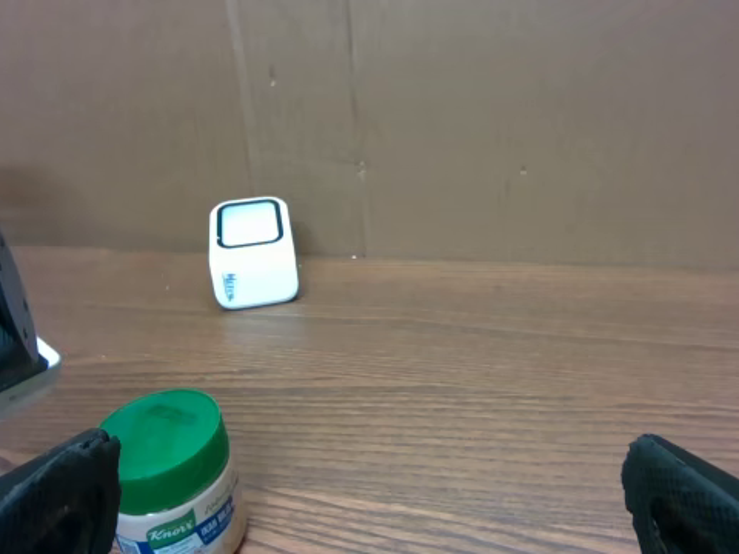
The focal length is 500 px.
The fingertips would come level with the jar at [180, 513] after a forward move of 9.9 cm.
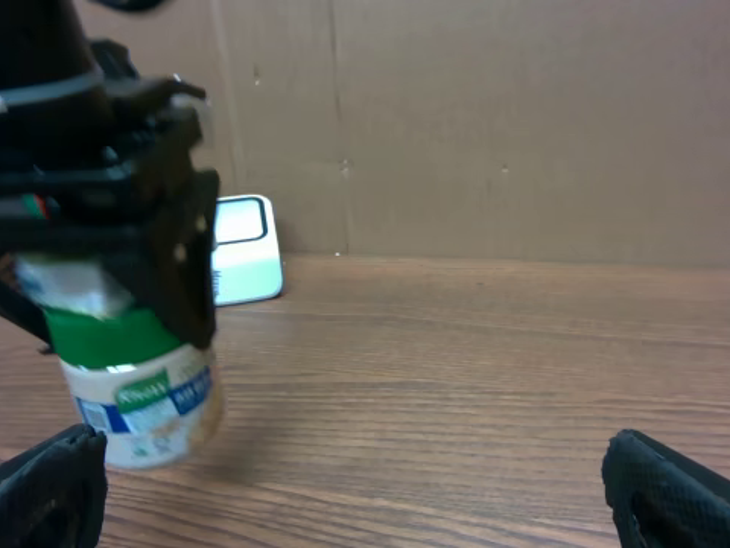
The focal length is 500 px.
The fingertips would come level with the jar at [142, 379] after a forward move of 10.1 cm.
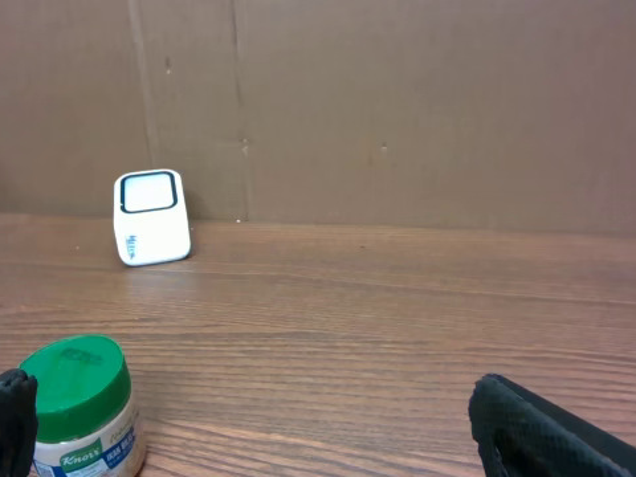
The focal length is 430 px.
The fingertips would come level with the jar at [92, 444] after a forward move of 9.9 cm.
